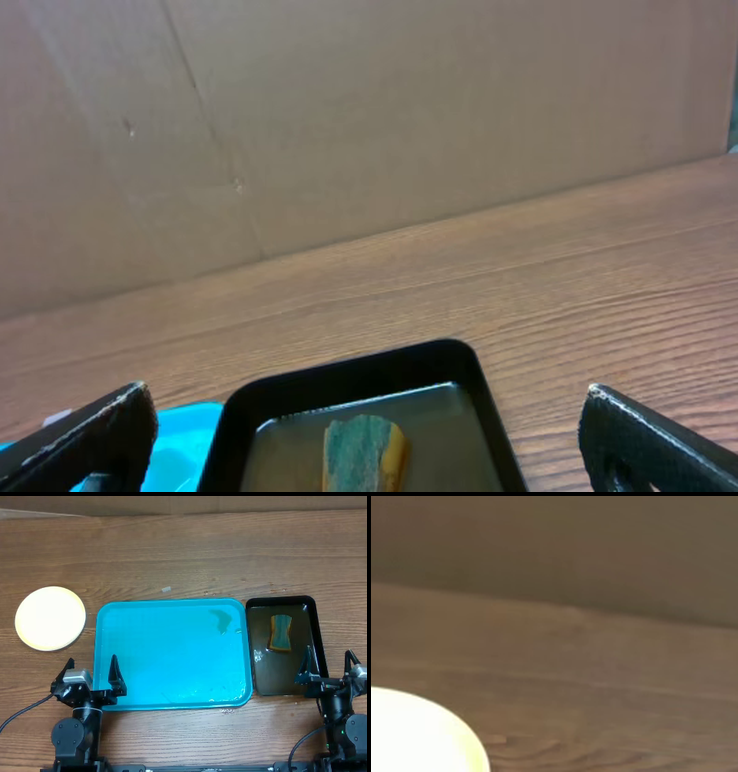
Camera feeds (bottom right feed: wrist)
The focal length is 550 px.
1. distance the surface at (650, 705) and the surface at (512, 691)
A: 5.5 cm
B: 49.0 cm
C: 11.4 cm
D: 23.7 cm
C
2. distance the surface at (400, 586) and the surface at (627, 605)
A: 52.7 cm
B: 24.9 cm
B
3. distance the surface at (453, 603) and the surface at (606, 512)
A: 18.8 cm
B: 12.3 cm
A
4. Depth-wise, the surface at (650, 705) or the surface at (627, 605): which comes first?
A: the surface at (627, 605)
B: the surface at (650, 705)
B
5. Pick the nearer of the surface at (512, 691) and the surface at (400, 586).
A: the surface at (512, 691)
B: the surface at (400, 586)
A
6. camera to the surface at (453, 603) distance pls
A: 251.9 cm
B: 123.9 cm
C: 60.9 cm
C
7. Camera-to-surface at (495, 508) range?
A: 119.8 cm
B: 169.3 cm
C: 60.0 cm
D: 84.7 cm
C
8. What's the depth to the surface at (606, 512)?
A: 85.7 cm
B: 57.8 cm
B
